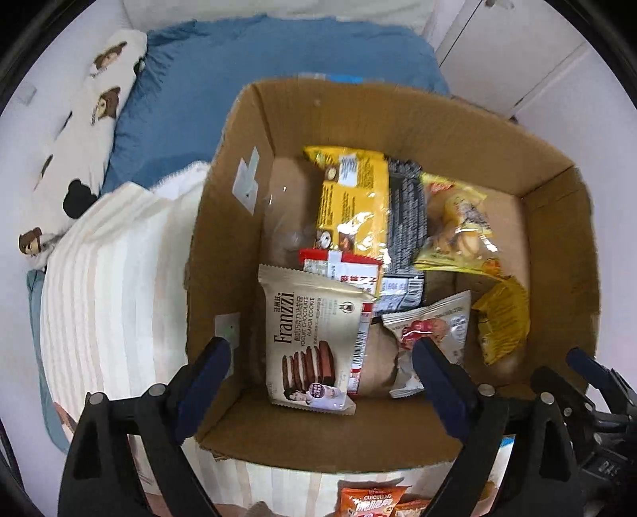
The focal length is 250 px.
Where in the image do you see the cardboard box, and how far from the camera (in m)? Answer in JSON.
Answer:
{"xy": [438, 115], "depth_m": 0.154}

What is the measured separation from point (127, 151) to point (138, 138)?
0.056 meters

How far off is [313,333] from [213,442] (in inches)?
3.97

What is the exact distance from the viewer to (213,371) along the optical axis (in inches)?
3.49

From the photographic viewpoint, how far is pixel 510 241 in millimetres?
224

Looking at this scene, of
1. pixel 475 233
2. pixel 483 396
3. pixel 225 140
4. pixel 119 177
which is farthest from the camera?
pixel 119 177

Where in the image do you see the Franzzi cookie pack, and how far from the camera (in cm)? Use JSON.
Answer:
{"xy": [315, 342], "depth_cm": 16.2}

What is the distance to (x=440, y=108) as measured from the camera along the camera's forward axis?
146mm

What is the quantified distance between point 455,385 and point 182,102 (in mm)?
931

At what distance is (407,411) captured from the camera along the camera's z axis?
17.1 cm

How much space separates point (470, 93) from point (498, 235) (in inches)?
67.97

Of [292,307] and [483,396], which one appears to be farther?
[292,307]

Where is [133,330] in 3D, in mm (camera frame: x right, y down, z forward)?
(-181, 63, 183)

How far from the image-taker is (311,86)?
0.145 metres

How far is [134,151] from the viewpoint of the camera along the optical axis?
550 millimetres

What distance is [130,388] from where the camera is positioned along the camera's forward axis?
174 millimetres

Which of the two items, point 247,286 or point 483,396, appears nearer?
point 483,396

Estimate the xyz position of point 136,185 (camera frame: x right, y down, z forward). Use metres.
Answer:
(-0.278, -0.124, 0.281)

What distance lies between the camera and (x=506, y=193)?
23.1cm
